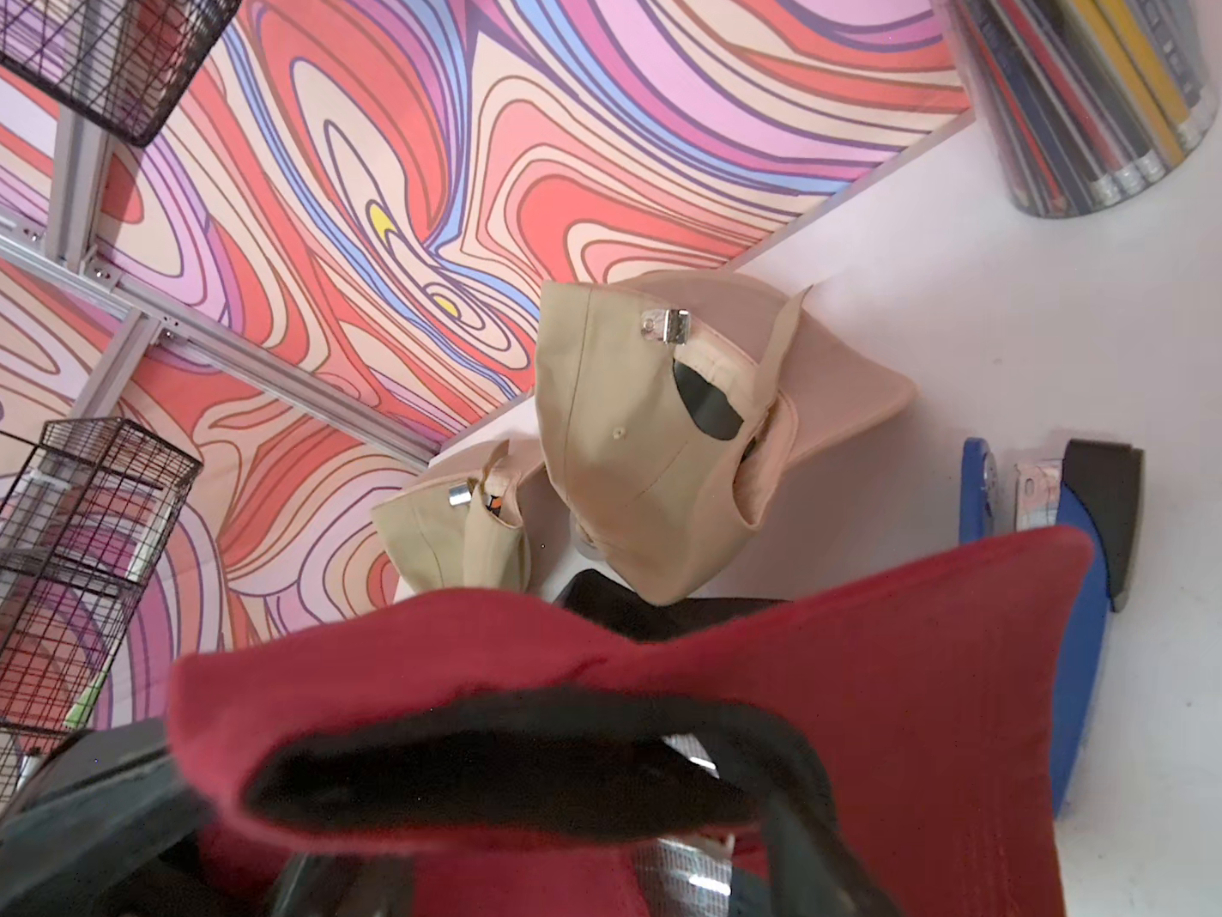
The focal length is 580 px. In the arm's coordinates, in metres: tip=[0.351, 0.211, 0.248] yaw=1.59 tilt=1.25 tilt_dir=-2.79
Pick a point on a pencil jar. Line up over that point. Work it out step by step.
Pencil jar: at (1078, 56)
Spot straight below the gripper: (1017, 909)
Offset right in the image ~ 0.158 m
Offset up in the image ~ 0.274 m
Image right, in the arm's axes = (cos(yaw), sin(yaw)) = (cos(1.59), sin(1.59)) = (-0.019, 1.000)
Image up, in the arm's axes = (-sin(yaw), cos(yaw)) = (-1.000, -0.019)
Move = offset right * image right + offset up * image up = 0.158 * (-0.019, 1.000) + 0.274 * (-1.000, -0.019) = (-0.277, 0.153) m
Target = tip + move = (0.351, 0.211) + (-0.277, 0.153) = (0.074, 0.364) m
Length of the move = sqrt((-0.277)**2 + 0.153**2) = 0.316 m
Already lined up (within 0.02 m)? 0.316 >= 0.02, so no
